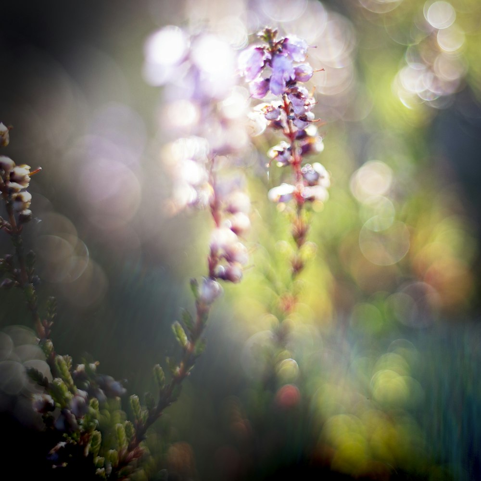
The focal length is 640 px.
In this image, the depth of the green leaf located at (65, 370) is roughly 7.0 cm.
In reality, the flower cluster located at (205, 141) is 1.0 cm wide.
